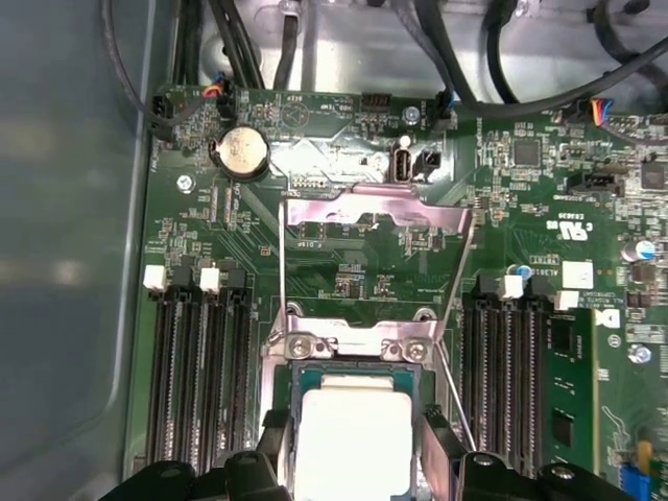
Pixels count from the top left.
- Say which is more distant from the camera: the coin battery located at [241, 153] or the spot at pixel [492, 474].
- The coin battery located at [241, 153], by depth.
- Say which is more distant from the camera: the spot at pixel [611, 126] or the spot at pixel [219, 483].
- The spot at pixel [611, 126], by depth.
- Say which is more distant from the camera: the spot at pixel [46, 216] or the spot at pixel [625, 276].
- The spot at pixel [625, 276], by depth.
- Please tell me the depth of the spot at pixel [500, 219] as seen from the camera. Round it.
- 7 in.
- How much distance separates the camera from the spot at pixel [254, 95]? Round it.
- The spot at pixel [254, 95] sits about 7 in away.
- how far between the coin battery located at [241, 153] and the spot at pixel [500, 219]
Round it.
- That's roughly 4 in.
